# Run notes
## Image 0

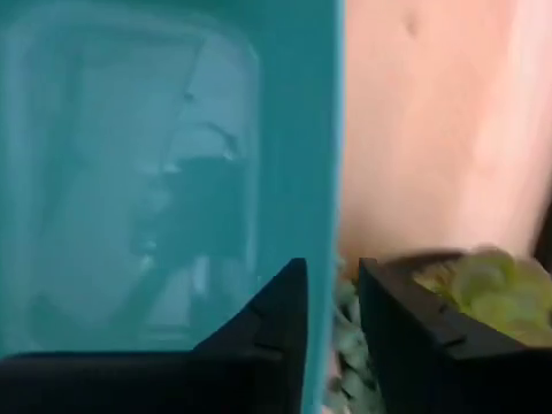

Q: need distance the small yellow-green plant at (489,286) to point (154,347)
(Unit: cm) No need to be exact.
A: The distance is about 16 cm.
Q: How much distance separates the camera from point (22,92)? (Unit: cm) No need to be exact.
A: Roughly 17 cm.
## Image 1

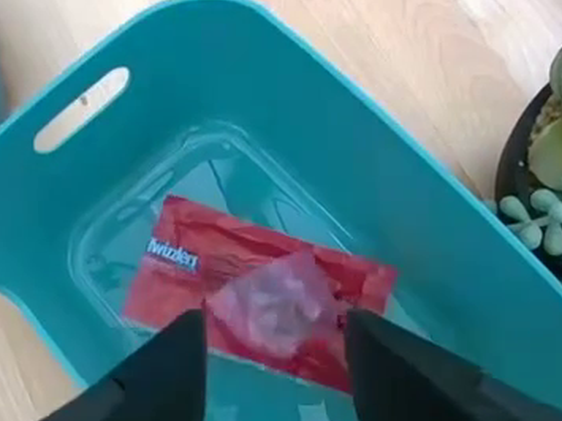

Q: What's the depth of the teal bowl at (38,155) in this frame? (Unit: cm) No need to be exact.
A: The camera is 19 cm from the teal bowl at (38,155).
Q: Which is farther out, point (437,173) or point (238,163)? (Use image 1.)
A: Point (238,163) lies farther out.
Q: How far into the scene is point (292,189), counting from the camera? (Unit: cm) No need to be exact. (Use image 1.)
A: Close to 25 cm.
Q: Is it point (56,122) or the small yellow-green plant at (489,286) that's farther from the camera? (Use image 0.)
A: Point (56,122).
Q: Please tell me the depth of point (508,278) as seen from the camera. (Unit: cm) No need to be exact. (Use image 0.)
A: Its depth is about 14 cm.
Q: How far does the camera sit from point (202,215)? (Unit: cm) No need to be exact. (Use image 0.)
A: It's 19 cm away.
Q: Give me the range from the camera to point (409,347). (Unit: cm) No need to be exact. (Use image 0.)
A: I'd estimate 7 cm.
